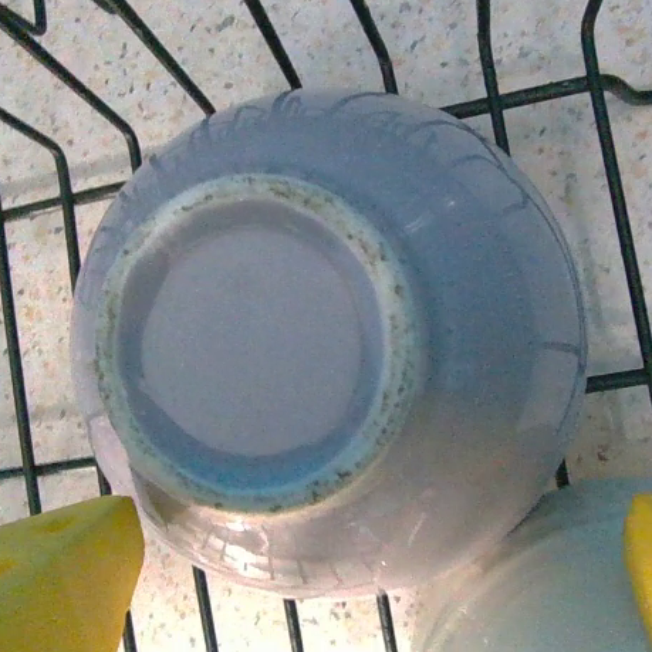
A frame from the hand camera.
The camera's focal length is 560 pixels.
The move that takes the tool tip to the upturned lavender bowl at pixel (328, 343), in its own frame, is 1 cm to the left, 3 cm up and 0 cm forward.
